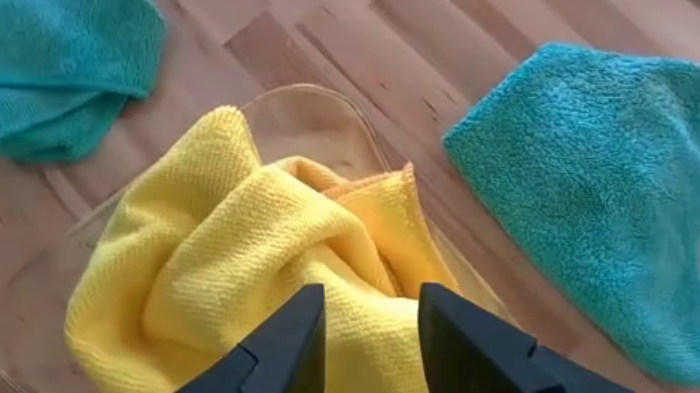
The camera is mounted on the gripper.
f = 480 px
1. How far off is pixel column 440, row 332 from pixel column 224, row 161? Use millimetres. A rough figure will do.
The vector from pixel column 224, row 161 to pixel column 440, row 332 has a length of 114 mm.
2. is pixel column 510, row 271 behind pixel column 224, row 161 depth-wise
Yes.
3. How far does pixel column 206, row 11 sit from pixel column 510, row 271? Use millimetres. A rough figure will do.
Measured point to point, pixel column 510, row 271 and pixel column 206, row 11 are 261 mm apart.
4. What is the depth separation between pixel column 262, row 246 and pixel column 167, row 39, the farther of the two? Use millimetres. A rough figure will do.
Compared with pixel column 262, row 246, pixel column 167, row 39 is farther from the lens by 162 mm.
5. Depth-wise, pixel column 206, row 11 or pixel column 440, row 332: which comes first?
Of pixel column 206, row 11 and pixel column 440, row 332, the camera is closer to pixel column 440, row 332.
6. Where along the depth axis is pixel column 523, row 344, counting from the camera? Use millimetres. A rough figure will do.
The camera sees pixel column 523, row 344 at a depth of 74 mm.
7. Quick check: how far is pixel column 262, row 246 from pixel column 167, row 39? Use millimetres. A rough figure will do.
The actual distance between pixel column 262, row 246 and pixel column 167, row 39 is close to 223 mm.
